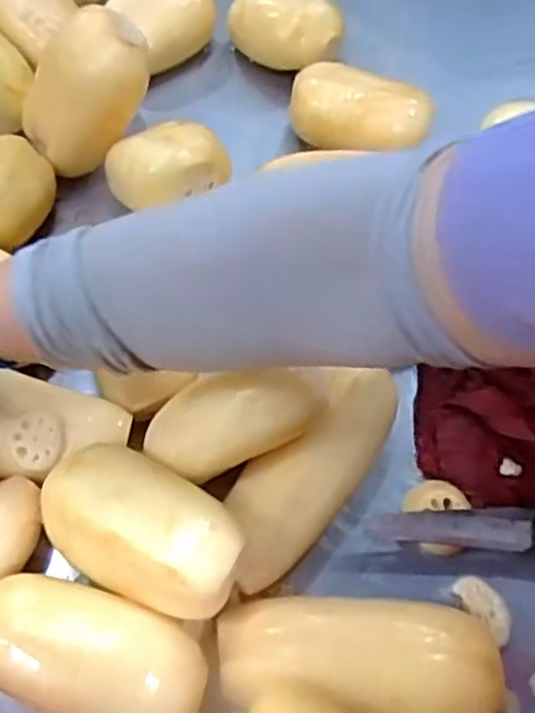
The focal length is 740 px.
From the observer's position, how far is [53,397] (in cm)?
48.1

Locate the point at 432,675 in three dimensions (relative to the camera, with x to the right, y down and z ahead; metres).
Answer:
(0.091, 0.177, 0.408)

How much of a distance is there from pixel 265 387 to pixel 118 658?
6.69 inches

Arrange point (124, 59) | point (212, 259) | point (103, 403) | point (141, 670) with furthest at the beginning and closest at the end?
1. point (124, 59)
2. point (103, 403)
3. point (141, 670)
4. point (212, 259)

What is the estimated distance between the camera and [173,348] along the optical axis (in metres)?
0.369

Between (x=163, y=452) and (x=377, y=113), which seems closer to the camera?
(x=163, y=452)

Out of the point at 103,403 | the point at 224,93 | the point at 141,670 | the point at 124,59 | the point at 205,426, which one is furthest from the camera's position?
the point at 224,93

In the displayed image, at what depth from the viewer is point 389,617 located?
425 millimetres

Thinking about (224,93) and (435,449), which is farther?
(224,93)

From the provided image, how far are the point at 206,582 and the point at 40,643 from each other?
0.315 ft

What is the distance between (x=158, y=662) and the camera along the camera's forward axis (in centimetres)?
39.0

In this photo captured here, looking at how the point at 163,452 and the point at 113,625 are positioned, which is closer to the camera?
the point at 113,625

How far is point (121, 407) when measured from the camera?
0.491m

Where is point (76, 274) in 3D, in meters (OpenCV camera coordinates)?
(-0.095, -0.040, 0.358)

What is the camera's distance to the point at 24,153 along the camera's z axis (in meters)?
0.568

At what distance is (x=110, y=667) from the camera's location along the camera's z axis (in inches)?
15.11

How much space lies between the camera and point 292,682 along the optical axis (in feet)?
1.274

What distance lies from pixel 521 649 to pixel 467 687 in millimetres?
85

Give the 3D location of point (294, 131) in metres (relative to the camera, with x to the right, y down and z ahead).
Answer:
(0.021, -0.193, 0.651)

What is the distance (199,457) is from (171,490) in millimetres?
31

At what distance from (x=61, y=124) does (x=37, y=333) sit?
0.876 feet

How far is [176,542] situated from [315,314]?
14.7 centimetres

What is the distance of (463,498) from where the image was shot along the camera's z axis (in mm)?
497
